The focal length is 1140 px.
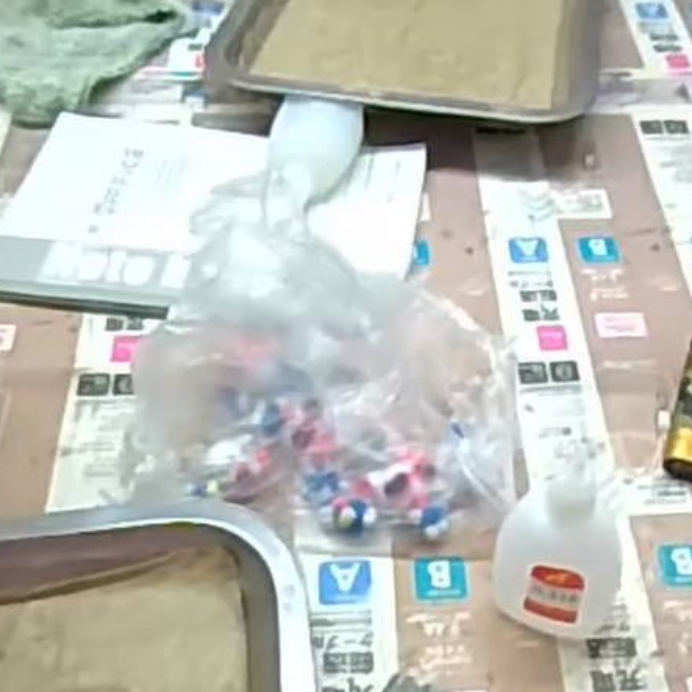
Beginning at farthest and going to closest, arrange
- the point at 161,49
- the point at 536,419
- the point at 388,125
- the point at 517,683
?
the point at 161,49
the point at 388,125
the point at 536,419
the point at 517,683

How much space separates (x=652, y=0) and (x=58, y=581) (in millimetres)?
529

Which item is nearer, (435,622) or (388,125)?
(435,622)

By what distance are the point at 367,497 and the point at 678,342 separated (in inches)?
6.70

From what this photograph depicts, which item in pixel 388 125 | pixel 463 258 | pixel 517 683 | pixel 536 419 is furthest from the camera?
pixel 388 125

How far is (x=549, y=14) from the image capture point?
691 millimetres

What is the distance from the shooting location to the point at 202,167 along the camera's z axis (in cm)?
59.7

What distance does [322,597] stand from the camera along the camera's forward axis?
422 millimetres

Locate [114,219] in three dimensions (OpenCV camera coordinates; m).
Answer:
(-0.111, -0.061, 0.569)

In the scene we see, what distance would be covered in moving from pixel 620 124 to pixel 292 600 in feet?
1.17

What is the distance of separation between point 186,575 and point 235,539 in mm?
22

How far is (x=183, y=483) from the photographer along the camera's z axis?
17.17 inches

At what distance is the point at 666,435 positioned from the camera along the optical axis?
47.1cm

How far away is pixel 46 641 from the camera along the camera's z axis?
408 mm

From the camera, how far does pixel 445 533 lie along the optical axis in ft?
1.44

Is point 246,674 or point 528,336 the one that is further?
point 528,336

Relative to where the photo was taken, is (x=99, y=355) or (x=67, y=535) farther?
(x=99, y=355)

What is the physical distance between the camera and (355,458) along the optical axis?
17.21 inches

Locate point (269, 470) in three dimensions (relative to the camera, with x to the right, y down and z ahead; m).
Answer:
(-0.029, 0.048, 0.446)

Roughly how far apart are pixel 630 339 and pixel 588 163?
0.436 ft

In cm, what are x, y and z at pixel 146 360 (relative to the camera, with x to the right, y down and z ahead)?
(-7.4, 0.5, 43.7)

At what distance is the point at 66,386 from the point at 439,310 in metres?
0.16

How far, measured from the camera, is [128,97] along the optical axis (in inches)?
25.42
